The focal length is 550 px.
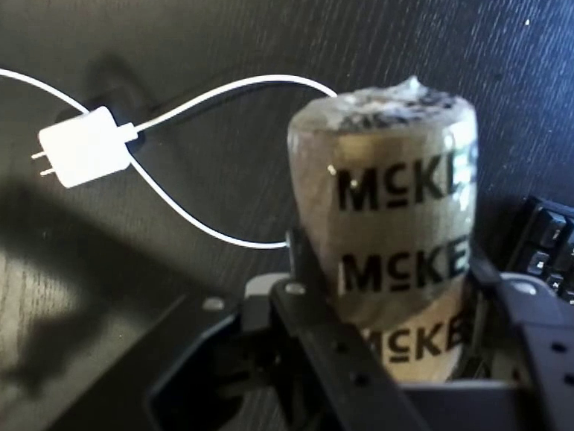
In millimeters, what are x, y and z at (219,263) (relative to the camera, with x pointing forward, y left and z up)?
(431, 53, -38)

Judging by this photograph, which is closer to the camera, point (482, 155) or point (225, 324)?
point (225, 324)

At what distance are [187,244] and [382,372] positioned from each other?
34.4 cm

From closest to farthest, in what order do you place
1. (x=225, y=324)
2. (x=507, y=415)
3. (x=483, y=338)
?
(x=507, y=415) < (x=225, y=324) < (x=483, y=338)

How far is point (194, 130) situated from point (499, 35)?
9.05 inches

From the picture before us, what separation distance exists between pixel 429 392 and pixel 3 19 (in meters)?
0.371

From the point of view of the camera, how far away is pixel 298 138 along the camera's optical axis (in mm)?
130

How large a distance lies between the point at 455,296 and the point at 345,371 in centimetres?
5.6

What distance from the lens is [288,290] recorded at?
12.6cm

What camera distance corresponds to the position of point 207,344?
10.6cm

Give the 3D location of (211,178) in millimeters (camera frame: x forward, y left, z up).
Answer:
(406, 57, 27)

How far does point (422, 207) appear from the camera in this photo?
4.88 inches

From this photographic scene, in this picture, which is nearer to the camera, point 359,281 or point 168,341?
point 168,341

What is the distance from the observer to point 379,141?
118 mm

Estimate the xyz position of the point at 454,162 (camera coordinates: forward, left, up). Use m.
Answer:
(0.123, -0.038, 0.012)

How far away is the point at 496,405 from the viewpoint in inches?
3.68

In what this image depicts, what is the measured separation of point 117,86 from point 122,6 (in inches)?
2.08

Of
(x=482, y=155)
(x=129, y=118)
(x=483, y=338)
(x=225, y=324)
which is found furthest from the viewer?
(x=482, y=155)

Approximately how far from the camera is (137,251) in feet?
1.378

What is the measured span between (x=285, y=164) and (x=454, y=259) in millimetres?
284

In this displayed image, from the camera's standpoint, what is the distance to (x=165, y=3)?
36.4 cm

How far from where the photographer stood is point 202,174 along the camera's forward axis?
1.325 feet
